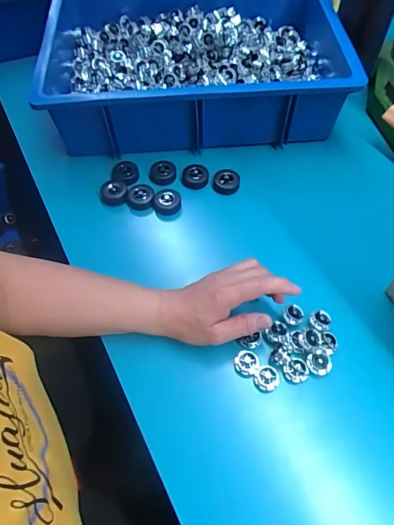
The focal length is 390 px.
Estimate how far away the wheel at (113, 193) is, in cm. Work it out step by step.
Edges: (100, 193), (127, 193)
Actual size ≈ 3.9 cm
Size in the image = 127 - 100 = 27 px
Depth = focal length * actual size / size in the image = 390 * 3.9 / 27 = 56.3 cm
